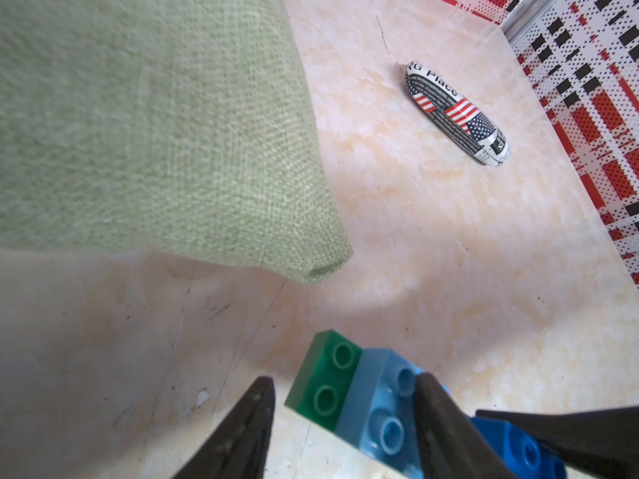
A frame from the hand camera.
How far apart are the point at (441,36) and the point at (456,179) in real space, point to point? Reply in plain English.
Measured in 3D, the distance from the point at (441,36) to the point at (456,179) is 0.259 meters.
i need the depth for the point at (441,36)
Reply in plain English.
The camera sees the point at (441,36) at a depth of 0.405 meters.
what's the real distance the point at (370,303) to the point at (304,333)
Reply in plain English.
The direct distance between the point at (370,303) and the point at (304,333) works out to 0.057 meters.
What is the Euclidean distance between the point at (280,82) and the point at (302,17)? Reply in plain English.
The estimated distance from the point at (302,17) to the point at (280,82) is 0.259 meters.
